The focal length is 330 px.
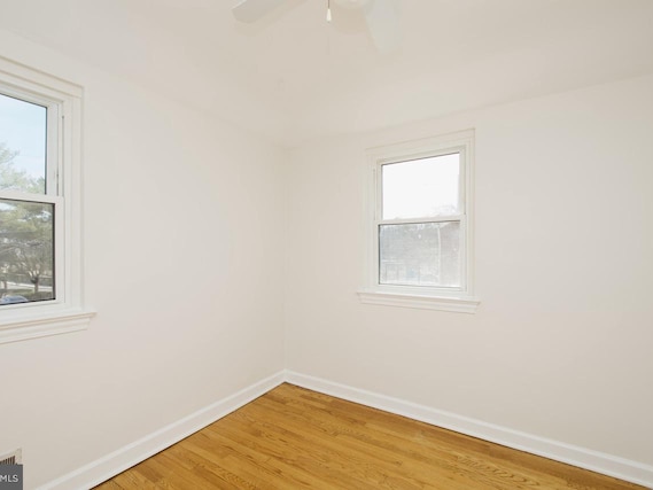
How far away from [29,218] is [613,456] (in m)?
3.67

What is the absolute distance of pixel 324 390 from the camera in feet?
10.4

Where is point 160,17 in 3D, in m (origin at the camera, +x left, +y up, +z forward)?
(0.91, 1.24, 1.75)

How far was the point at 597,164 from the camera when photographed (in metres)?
2.16

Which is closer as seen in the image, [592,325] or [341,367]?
[592,325]

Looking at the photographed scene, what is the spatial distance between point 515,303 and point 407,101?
1680mm

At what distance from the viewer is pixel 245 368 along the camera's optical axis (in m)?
2.93

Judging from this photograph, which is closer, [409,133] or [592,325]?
[592,325]

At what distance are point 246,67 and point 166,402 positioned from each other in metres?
2.39

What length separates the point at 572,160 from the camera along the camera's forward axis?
223 cm

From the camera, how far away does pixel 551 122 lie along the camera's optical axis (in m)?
2.27

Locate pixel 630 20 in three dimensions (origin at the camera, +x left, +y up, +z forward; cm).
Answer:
(-159, 118, 180)

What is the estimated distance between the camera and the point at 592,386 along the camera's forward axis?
7.13 ft

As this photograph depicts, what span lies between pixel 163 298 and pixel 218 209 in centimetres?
83

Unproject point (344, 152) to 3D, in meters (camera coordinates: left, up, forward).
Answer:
(-0.16, 0.87, 3.10)

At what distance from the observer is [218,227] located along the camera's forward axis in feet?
8.76

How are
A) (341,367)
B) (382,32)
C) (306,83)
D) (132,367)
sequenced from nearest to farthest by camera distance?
(382,32)
(132,367)
(306,83)
(341,367)

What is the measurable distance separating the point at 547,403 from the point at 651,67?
7.05 feet

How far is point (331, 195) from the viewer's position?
10.4ft

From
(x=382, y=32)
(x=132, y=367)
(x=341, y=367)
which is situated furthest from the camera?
(x=341, y=367)

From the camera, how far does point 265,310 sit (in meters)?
3.20

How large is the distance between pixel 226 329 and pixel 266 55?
2107mm

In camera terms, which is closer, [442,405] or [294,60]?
[294,60]
